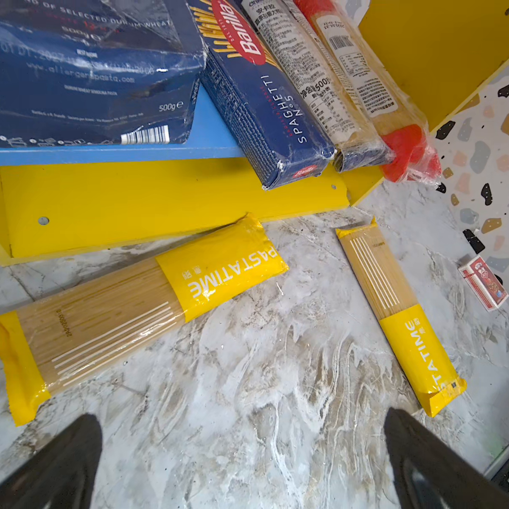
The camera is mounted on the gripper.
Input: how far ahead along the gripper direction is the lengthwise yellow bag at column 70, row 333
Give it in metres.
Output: 0.145 m
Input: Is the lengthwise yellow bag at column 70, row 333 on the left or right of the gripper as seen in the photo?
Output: Left
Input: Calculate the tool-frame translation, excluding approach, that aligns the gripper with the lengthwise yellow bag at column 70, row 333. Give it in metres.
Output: 0.153 m to the left and 0.075 m down
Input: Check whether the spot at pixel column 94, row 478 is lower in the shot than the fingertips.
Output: Yes
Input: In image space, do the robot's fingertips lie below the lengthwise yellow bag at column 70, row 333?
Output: Yes
